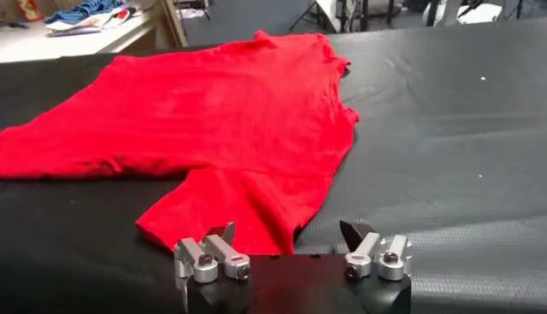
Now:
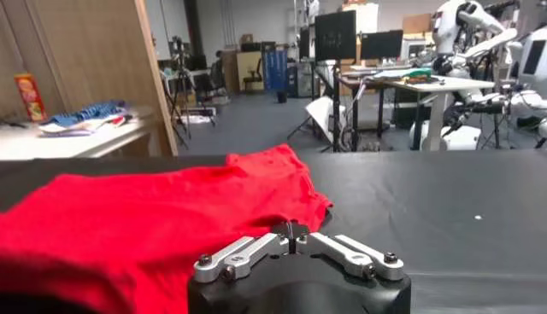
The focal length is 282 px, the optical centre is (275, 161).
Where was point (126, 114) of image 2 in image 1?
[129, 7]
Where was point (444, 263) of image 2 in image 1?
[450, 111]
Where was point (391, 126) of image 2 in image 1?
[402, 10]
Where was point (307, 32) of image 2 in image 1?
out of view
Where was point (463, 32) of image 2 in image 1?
out of view
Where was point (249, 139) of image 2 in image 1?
[249, 33]
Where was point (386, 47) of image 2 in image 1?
out of view
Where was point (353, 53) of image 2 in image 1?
out of view
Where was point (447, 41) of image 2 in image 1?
out of view
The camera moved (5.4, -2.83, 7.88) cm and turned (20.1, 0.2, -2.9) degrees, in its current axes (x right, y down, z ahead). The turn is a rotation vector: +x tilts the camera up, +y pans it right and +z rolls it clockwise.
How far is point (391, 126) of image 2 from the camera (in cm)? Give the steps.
Match in image 1: (402, 10)
Lens distortion: small
Corrected for the turn = (402, 10) rotated by (-20.1, -0.2, 2.9) degrees = (392, 127)
Shift in x = 392 − 391 = 1 px, too small to triangulate
Estimated depth ≈ 355.7 cm
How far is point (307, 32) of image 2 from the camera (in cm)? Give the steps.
Match in image 1: out of view, so can't triangulate
Estimated depth ≈ 277.6 cm
